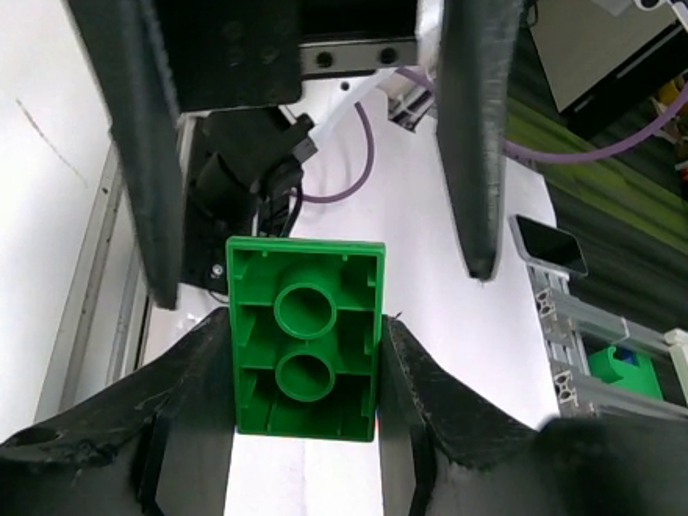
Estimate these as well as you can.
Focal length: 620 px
[request] The green lego at (304, 357) — depth? Give it in inches.
[reply] 5 inches
[request] What's the range from the camera to the spot at pixel (64, 283)? Give it in inches.
[reply] 19 inches
[request] Quick sanity check: the spot at pixel (250, 86) more than 9 inches out from the camera?
[reply] no
[request] Is the spot at pixel (524, 271) nearer than 73 inches to the camera or not?
[reply] yes
